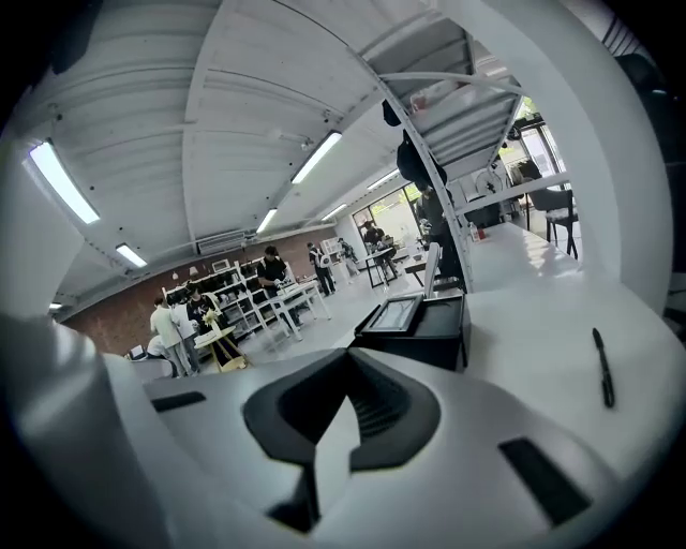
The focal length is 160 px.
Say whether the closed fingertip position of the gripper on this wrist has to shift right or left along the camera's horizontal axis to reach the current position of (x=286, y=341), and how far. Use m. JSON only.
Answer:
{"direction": "left", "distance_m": 1.099}

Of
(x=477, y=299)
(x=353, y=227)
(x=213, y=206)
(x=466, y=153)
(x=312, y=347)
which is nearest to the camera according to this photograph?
(x=477, y=299)

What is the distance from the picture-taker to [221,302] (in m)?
3.350

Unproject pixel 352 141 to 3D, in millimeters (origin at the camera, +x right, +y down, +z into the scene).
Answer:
(37, -2314, 2401)

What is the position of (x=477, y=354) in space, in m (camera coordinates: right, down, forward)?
(0.237, 0.154, 0.234)

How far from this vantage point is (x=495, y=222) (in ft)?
5.714

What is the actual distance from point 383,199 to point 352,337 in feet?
14.452

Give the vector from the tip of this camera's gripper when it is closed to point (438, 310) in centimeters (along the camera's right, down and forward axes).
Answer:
(20.5, 3.3, 22.1)

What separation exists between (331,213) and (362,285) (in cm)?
234.8

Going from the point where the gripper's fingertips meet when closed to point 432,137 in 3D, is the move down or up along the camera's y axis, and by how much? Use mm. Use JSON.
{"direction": "up", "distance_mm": 779}

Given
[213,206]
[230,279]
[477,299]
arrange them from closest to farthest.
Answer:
[477,299]
[213,206]
[230,279]

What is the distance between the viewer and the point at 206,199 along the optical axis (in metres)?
2.139

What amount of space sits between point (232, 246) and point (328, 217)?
2984mm

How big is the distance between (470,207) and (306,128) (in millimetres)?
2408

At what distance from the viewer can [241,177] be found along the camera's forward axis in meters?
2.152

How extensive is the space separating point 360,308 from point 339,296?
142.4 cm

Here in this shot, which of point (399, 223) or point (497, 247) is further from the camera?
point (399, 223)

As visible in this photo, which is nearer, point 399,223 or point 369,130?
point 369,130

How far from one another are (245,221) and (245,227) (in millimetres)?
308

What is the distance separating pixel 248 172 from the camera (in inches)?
83.21

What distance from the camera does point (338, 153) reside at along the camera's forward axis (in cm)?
265.9

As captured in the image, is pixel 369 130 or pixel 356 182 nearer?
pixel 369 130

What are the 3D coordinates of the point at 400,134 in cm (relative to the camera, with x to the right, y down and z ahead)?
(100.1, -272.9, 256.3)

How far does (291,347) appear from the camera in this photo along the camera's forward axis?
7.569ft

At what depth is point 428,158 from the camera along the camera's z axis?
475mm

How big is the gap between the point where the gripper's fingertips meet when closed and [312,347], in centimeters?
228.8

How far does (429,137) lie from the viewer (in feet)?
2.173
